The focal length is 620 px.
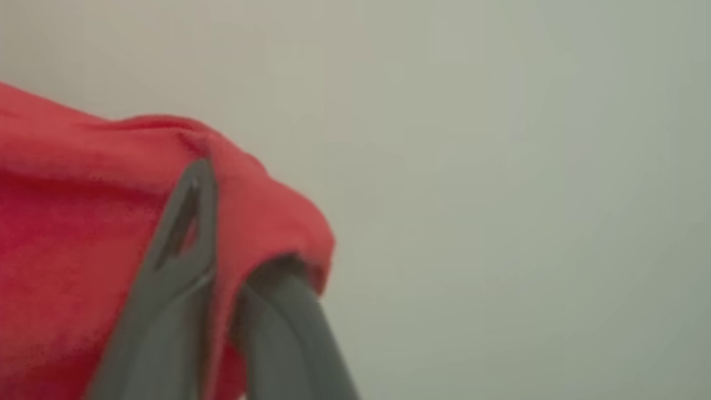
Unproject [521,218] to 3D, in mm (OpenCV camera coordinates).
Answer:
(107, 11, 428)

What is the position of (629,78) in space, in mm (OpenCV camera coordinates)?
(157, -72, 383)

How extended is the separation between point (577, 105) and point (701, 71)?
0.217 feet

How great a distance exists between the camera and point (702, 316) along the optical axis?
17.18 inches

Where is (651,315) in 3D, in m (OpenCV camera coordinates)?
(0.190, 0.074, 0.440)

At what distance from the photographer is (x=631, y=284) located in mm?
434

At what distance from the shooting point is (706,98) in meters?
0.385

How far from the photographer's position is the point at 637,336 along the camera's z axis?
44.6 cm

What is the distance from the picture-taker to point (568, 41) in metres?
0.381

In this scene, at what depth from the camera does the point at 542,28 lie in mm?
380

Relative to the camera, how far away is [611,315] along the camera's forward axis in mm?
443

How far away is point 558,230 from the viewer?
0.428m

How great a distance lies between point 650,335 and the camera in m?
0.445
